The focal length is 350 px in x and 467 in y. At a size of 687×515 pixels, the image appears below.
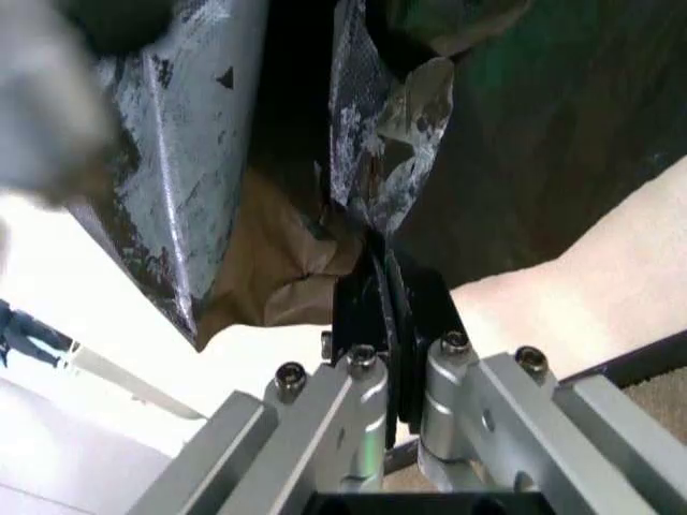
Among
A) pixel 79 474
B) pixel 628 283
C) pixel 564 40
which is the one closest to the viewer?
pixel 564 40

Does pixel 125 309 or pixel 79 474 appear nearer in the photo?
pixel 125 309

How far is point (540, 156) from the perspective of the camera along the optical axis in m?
0.232

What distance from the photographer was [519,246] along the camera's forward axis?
0.278m

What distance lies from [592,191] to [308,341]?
0.319m

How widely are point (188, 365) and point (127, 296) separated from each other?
4.78 inches

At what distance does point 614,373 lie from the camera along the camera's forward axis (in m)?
0.442

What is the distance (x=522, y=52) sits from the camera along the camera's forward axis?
193mm

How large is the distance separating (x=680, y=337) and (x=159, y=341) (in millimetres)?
639

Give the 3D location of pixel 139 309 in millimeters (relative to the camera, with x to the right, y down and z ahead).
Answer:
(-248, 46, 431)

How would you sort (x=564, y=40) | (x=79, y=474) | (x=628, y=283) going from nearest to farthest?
(x=564, y=40) < (x=628, y=283) < (x=79, y=474)

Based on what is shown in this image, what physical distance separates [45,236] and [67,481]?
773mm

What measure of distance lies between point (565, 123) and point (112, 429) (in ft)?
3.905

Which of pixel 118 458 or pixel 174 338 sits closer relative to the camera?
pixel 174 338

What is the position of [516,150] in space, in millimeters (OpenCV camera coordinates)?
(118, -55, 231)

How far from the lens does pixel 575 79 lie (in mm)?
201

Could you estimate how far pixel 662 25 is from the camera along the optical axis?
0.182 meters

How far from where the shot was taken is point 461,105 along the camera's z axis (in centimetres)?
21.4

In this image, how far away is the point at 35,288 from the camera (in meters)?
0.413

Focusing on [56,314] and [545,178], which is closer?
[545,178]

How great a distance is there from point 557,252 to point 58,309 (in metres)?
0.554

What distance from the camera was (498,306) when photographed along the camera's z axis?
1.283 feet

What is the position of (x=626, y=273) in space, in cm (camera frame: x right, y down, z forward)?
(29.1, 1.0, 35.0)
